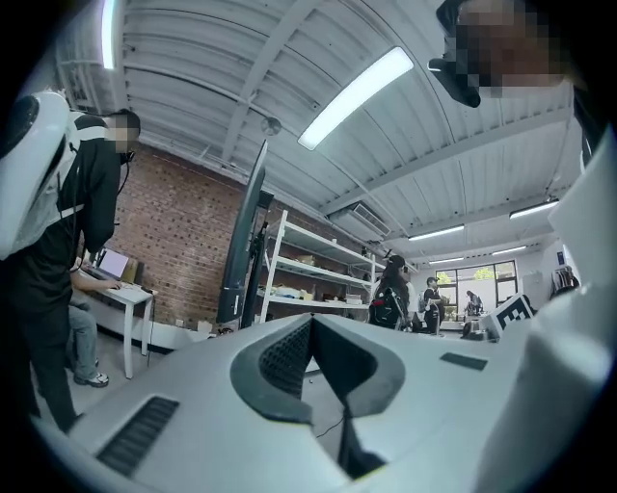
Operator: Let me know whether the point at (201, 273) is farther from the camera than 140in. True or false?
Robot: False
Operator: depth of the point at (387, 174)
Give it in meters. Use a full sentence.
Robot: Seen from the camera, the point at (387, 174) lies at a depth of 1.860m.
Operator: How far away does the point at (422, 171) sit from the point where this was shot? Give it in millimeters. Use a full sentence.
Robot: In this image, the depth of the point at (422, 171) is roughly 1478mm.
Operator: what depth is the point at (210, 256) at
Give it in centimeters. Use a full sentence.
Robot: The camera sees the point at (210, 256) at a depth of 164.9cm.
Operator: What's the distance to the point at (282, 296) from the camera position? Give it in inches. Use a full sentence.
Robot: Measured from the camera, the point at (282, 296) is 64.3in away.
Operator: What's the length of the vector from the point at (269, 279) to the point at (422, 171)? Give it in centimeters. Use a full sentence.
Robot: The straight-line distance between the point at (269, 279) and the point at (422, 171) is 226.4cm.
